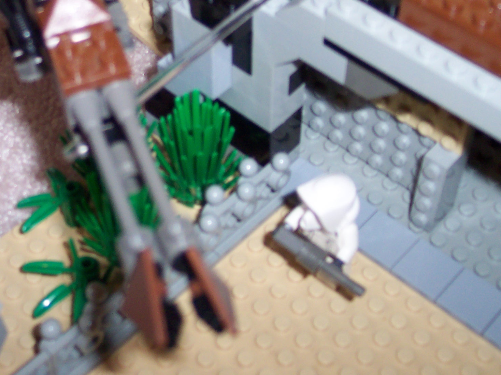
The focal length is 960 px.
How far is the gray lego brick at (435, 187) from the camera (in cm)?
29.1
